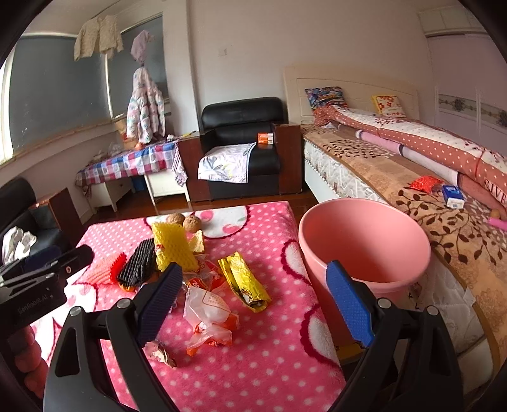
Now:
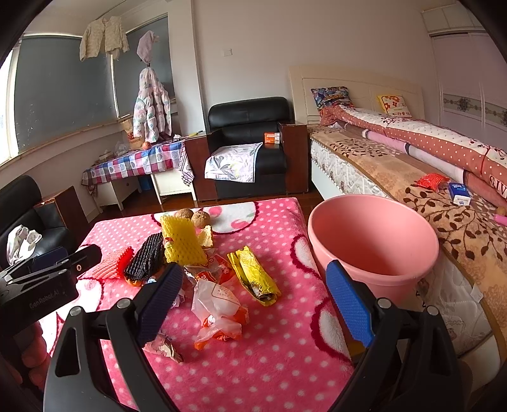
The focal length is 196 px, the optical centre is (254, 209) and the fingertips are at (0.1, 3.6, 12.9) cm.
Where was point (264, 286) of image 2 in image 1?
[254, 293]
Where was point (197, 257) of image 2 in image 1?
[188, 263]
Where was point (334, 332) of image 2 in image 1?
[323, 339]
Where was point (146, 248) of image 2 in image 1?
[138, 254]
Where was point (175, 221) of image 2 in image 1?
[166, 227]
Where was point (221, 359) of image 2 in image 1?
[212, 364]
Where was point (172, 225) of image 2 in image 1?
[163, 231]
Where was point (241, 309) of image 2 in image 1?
[232, 315]
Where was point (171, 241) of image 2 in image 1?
[162, 248]
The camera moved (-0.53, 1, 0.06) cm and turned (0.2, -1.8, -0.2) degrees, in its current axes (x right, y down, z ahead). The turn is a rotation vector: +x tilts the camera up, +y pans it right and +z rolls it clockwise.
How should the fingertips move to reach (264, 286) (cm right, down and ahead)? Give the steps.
Match in image 1: (254, 293)
Lens distortion: small
Corrected for the turn = (254, 293) rotated by (-0.2, 1.8, 0.2) degrees = (260, 294)
Disparity in y = 294 − 286 = 8 px, too small to triangulate
Depth ≈ 20.7 cm
Right of the camera ≈ 1.1 cm
Down from the camera ≈ 8.7 cm
Offset = (right, down, depth) − fingertips = (1.1, 8.7, 20.7) − (0.1, 3.6, 12.9) = (1.0, 5.1, 7.8) cm
Between the fingers? no
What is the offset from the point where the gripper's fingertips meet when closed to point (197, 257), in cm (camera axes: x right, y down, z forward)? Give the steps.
Match in image 1: (188, 263)
Lens distortion: small
Corrected for the turn = (188, 263) rotated by (-0.2, 1.8, 0.2) degrees = (195, 263)
Disparity in y = 263 − 257 = 6 px, too small to triangulate
Depth ≈ 24.8 cm
Right of the camera ≈ -7.6 cm
Down from the camera ≈ 6.4 cm
Offset = (right, down, depth) − fingertips = (-7.6, 6.4, 24.8) − (0.1, 3.6, 12.9) = (-7.7, 2.8, 11.9) cm
Between the fingers? no
